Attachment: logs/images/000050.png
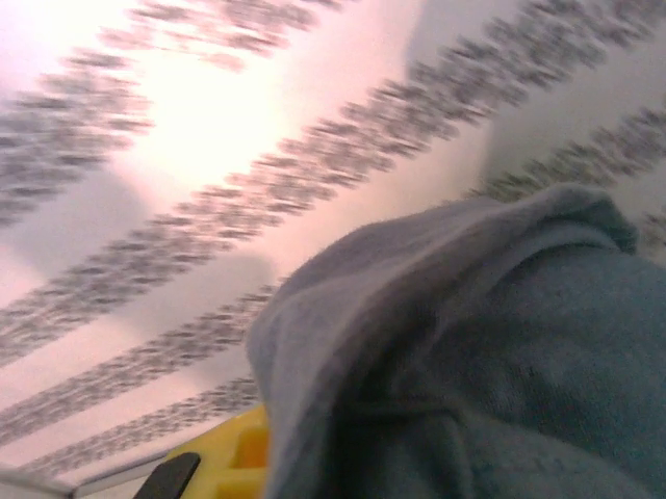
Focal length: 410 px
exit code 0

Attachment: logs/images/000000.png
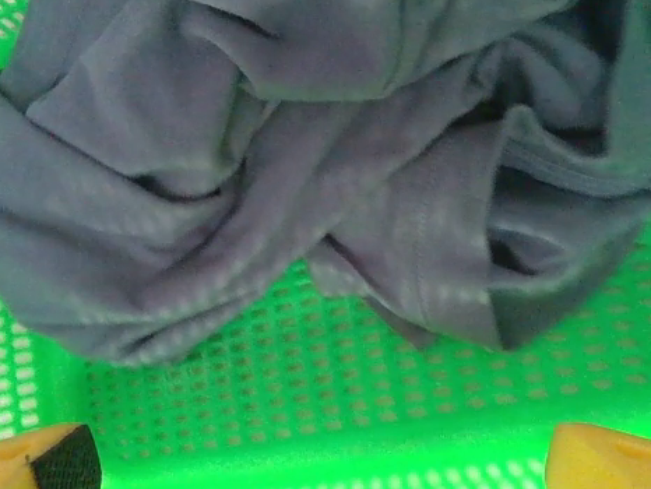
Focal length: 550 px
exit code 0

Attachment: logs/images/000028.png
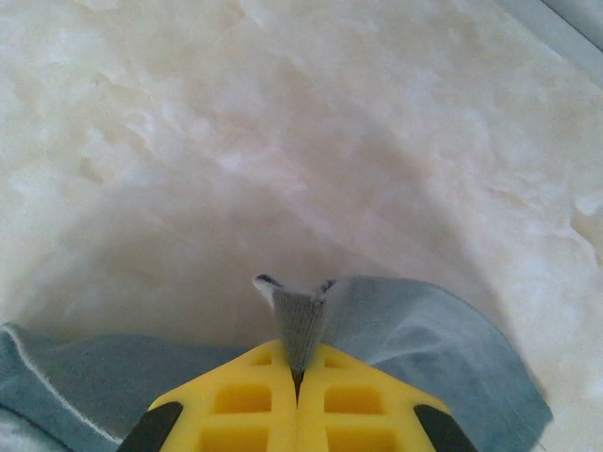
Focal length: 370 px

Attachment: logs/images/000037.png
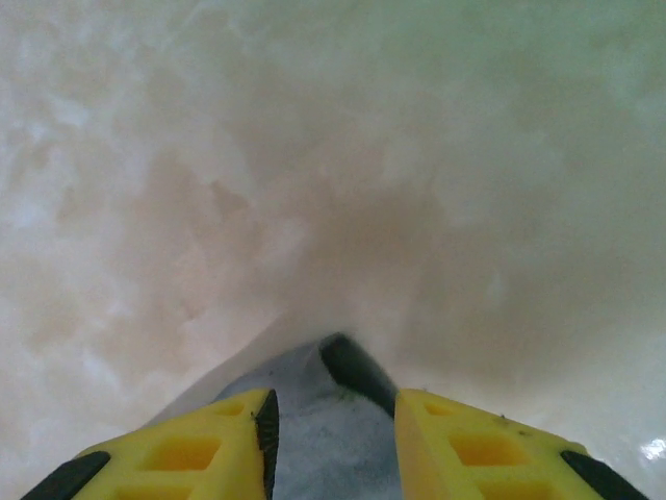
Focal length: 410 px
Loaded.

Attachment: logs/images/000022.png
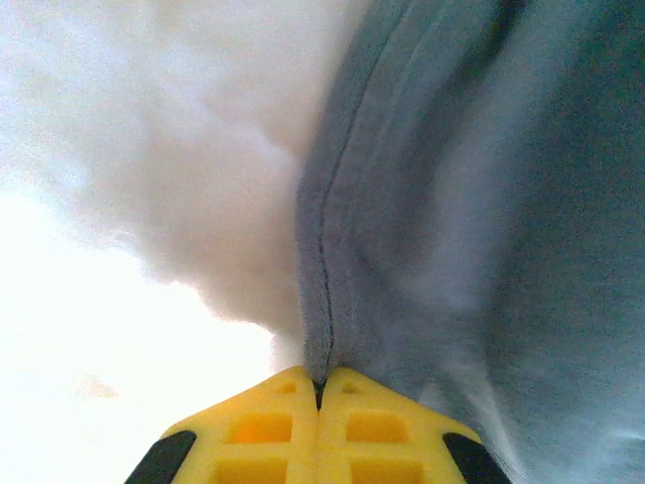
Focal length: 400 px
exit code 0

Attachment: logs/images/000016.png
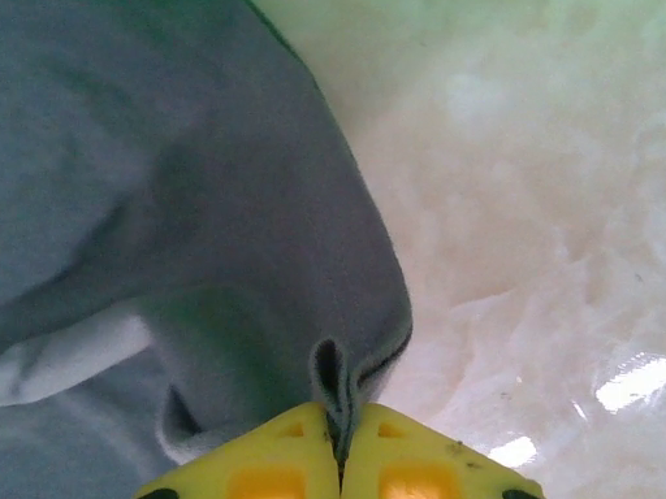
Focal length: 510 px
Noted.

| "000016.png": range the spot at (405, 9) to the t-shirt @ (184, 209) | 10.3 cm |
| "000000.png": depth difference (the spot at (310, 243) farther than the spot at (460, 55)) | 2.9 cm |
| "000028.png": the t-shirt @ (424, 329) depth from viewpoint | 16.9 cm |
